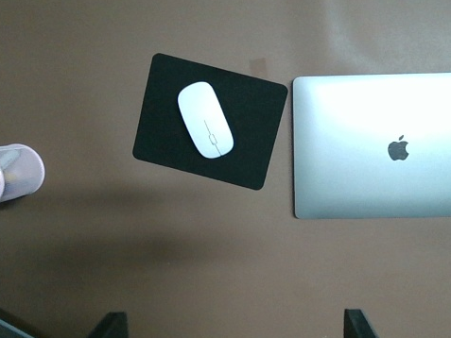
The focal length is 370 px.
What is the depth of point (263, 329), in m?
0.596
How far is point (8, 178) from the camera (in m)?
0.501
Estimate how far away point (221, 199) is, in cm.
56.7
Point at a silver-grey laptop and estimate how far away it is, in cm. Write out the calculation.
Position in the image: (391, 145)
Edges: (398, 75), (401, 217)
Span in pixels = sqrt((401 - 398)^2 + (217 - 75)^2) = 142 px
Physical span: about 20.9 cm
Distance from the camera = focal length * physical span / span in pixels = 370 * 20.9 / 142 = 54.5 cm
